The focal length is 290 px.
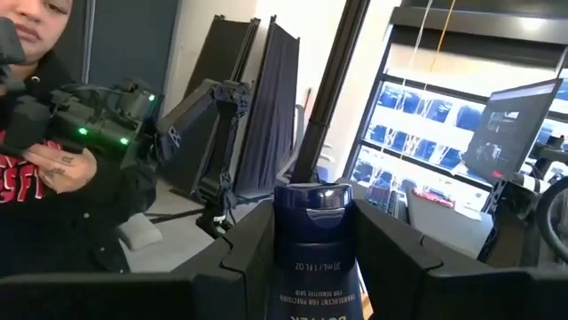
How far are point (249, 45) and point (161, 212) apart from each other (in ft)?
5.50

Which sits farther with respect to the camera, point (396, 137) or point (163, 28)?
point (396, 137)

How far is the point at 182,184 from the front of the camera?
2.87m

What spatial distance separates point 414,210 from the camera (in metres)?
1.05

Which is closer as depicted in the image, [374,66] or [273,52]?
[273,52]

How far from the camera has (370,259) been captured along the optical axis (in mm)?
85

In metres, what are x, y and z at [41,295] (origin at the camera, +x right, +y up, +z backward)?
(-0.030, -0.016, -0.034)

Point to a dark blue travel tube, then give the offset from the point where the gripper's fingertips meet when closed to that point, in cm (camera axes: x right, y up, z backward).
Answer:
(312, 244), offset (-0.3, -1.0, 1.3)

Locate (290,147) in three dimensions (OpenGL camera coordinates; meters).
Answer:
(0.013, 0.151, -3.444)

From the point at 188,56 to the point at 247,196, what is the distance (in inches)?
62.01

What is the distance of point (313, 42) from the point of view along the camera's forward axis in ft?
10.11

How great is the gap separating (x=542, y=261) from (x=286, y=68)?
2.89 meters

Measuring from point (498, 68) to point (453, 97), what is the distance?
1.474 feet

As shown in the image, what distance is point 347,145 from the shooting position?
11.590 ft

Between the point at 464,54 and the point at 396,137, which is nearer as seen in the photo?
the point at 464,54

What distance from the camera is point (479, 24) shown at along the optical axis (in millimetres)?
2686

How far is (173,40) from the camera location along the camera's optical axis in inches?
81.35

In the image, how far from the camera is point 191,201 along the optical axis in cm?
277.1
